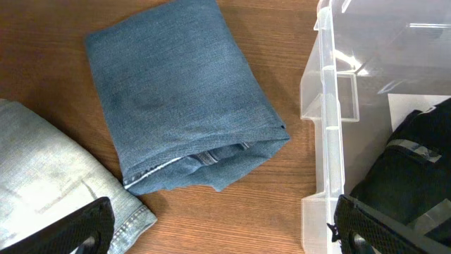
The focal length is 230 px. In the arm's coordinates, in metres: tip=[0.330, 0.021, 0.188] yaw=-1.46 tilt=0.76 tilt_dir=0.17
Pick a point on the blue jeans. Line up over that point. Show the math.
Blue jeans: at (196, 126)
Spot straight below the gripper: (233, 203)
Error right in the image ~ -0.039 m
Error up in the image ~ 0.080 m
Image right, in the arm's axes = (cos(yaw), sin(yaw)) = (cos(-1.46), sin(-1.46)) = (0.111, -0.994)
Image up, in the arm's axes = (-sin(yaw), cos(yaw)) = (0.994, 0.111)
Move = error right * image right + error up * image up = -0.039 * (0.111, -0.994) + 0.080 * (0.994, 0.111) = (0.075, 0.048) m
Target = tip + move = (0.330, 0.021) + (0.075, 0.048) = (0.405, 0.069) m
Length of the move = sqrt(0.075**2 + 0.048**2) = 0.089 m
Already lined up (within 0.02 m)? 0.089 >= 0.02, so no
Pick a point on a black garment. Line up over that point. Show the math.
Black garment: at (404, 186)
Spot straight below the gripper: (233, 203)
Error right in the image ~ 0.183 m
Error up in the image ~ 0.019 m
Image right, in the arm's axes = (cos(yaw), sin(yaw)) = (cos(-1.46), sin(-1.46)) = (0.111, -0.994)
Image up, in the arm's axes = (-sin(yaw), cos(yaw)) = (0.994, 0.111)
Move = error right * image right + error up * image up = 0.183 * (0.111, -0.994) + 0.019 * (0.994, 0.111) = (0.039, -0.180) m
Target = tip + move = (0.330, 0.021) + (0.039, -0.180) = (0.369, -0.159) m
Length of the move = sqrt(0.039**2 + (-0.180)**2) = 0.184 m
Already lined up (within 0.02 m)? 0.184 >= 0.02, so no
